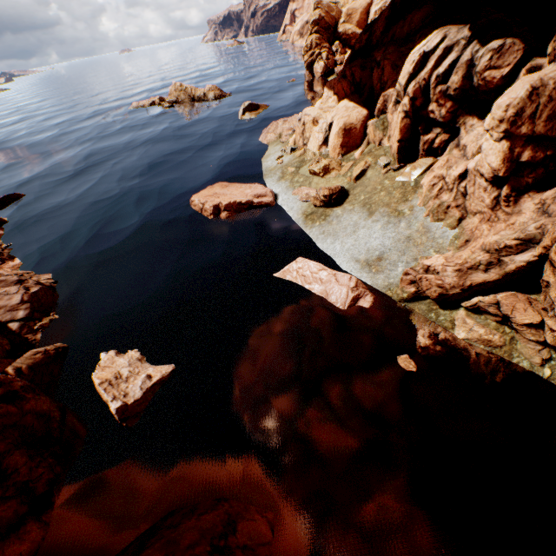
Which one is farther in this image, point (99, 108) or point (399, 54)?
point (99, 108)

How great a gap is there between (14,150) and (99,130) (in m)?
10.6

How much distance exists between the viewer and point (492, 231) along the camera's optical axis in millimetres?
8078

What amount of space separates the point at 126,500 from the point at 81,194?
2207cm

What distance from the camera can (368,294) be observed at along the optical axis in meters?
9.94

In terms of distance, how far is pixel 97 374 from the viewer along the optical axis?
28.5ft

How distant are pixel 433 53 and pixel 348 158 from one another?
5.53 meters

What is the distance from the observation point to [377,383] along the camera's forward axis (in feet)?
25.7

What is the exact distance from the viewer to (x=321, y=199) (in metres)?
13.4

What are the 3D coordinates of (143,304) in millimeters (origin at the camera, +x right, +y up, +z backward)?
(-5560, -1098, -11516)

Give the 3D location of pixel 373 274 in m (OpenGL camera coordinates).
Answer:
(3.64, 0.12, -10.64)

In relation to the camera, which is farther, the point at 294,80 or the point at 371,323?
the point at 294,80

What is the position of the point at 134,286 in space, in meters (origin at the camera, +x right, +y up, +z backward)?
(-6.46, -0.37, -12.48)

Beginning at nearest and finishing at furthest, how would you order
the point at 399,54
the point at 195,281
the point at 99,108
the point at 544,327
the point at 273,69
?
the point at 544,327
the point at 195,281
the point at 399,54
the point at 99,108
the point at 273,69

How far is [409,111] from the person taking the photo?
10633 millimetres

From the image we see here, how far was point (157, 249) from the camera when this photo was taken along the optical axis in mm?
14352

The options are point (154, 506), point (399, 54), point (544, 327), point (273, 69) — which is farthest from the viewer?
point (273, 69)

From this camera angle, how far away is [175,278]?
12.5 metres

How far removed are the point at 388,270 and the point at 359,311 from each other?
6.76ft

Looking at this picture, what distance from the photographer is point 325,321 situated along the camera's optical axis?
959 cm

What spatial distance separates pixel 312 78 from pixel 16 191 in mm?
40037

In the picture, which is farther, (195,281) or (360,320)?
(195,281)

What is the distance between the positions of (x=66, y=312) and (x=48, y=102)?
287 ft
